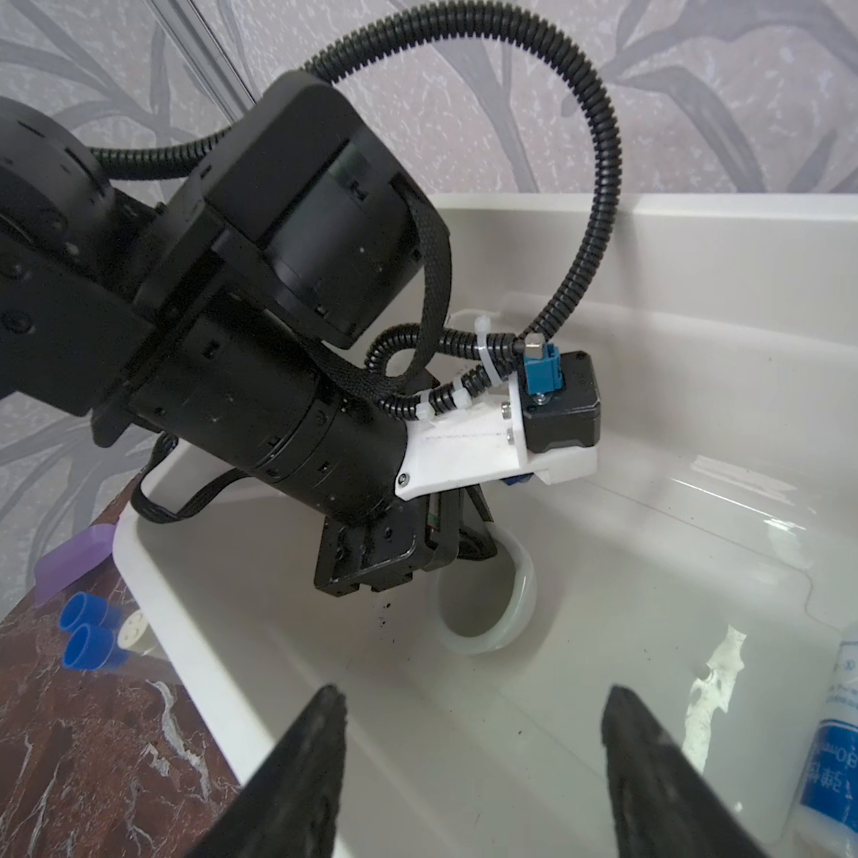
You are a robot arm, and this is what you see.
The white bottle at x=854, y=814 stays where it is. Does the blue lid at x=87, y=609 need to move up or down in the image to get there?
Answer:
Down.
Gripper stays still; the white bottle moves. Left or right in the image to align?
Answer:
Left.
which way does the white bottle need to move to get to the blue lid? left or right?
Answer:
Left.
